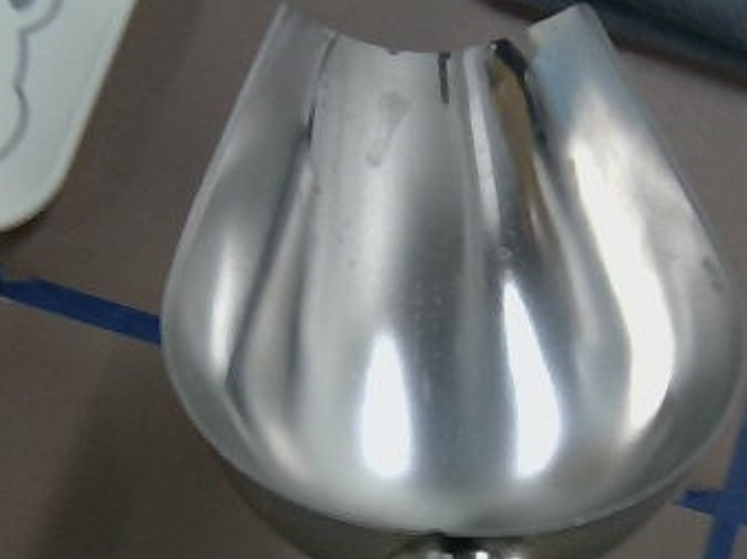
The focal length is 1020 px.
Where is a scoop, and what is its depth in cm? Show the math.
Location: (452, 315)
Opposite edges: (277, 528), (741, 325)
Apparent span = sqrt((741 - 277)^2 + (528 - 325)^2) = 506 px
True span: about 8.2 cm
Depth = focal length * true span / apparent span = 1020 * 8.2 / 506 = 16.5 cm
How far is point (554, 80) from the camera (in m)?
0.201
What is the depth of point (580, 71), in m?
0.203
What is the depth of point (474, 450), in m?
0.152
